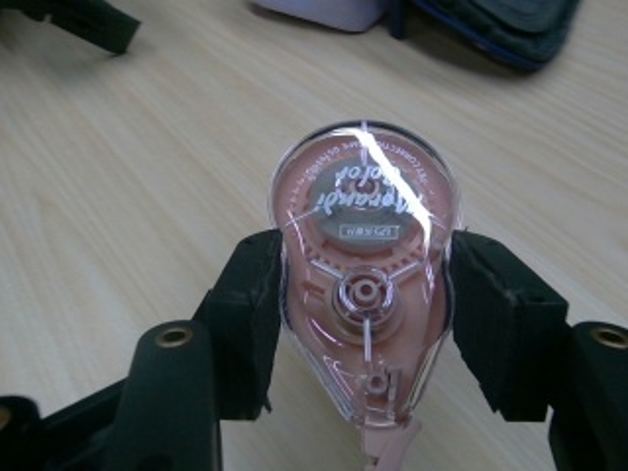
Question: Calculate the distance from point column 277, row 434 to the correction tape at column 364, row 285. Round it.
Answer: approx. 3 inches

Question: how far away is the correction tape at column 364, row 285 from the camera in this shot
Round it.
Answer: approx. 3 inches

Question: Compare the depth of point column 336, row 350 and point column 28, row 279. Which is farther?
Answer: point column 28, row 279

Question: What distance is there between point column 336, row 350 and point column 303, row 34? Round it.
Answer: approx. 9 inches

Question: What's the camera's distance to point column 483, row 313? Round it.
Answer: approx. 3 inches

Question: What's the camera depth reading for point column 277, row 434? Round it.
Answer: approx. 6 inches

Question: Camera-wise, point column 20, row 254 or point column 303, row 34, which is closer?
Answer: point column 20, row 254

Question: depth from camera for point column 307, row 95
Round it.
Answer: approx. 9 inches

